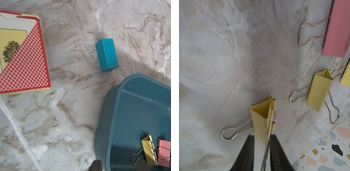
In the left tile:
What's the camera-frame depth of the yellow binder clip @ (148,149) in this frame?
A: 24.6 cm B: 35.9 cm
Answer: A
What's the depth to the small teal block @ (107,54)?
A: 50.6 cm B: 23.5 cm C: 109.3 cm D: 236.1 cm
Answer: B
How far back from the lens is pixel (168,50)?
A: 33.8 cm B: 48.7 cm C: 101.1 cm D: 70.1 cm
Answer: A
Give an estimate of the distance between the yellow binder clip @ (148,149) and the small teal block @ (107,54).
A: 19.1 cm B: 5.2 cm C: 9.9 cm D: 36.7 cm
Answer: A
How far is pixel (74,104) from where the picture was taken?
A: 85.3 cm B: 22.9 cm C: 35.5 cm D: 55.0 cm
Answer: B
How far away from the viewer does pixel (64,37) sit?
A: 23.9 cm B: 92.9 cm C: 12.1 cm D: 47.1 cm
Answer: A
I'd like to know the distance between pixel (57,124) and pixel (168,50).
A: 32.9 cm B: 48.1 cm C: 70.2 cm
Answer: A
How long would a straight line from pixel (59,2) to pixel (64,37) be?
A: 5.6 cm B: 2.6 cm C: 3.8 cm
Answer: A
